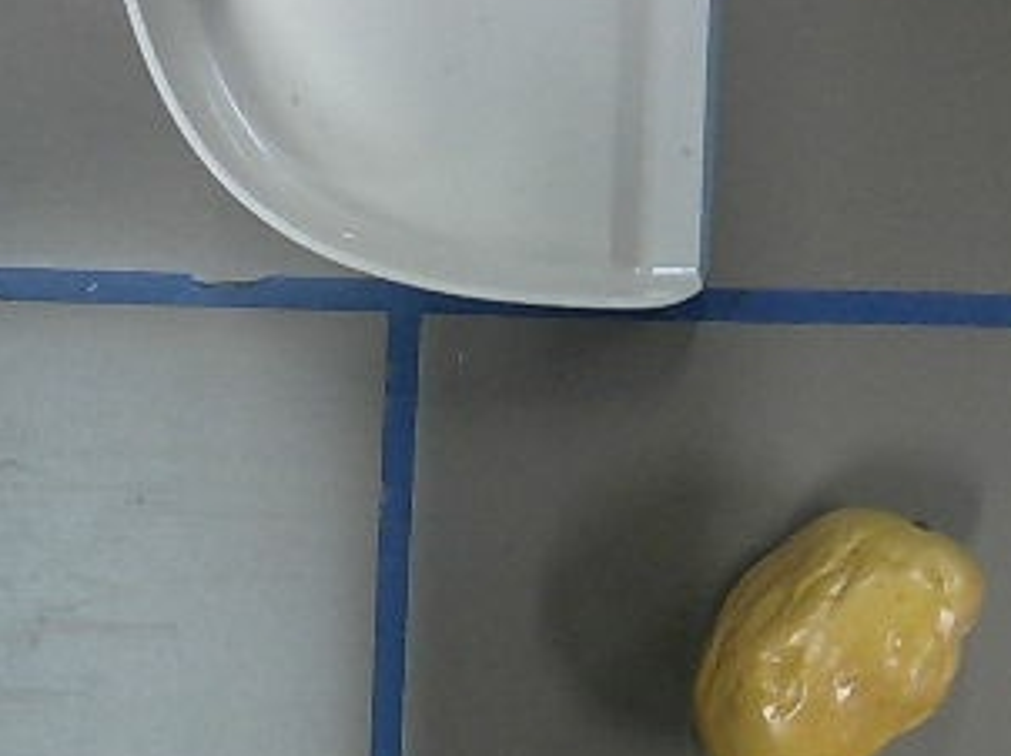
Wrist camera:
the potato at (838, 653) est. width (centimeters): 6.4
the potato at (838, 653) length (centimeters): 9.5
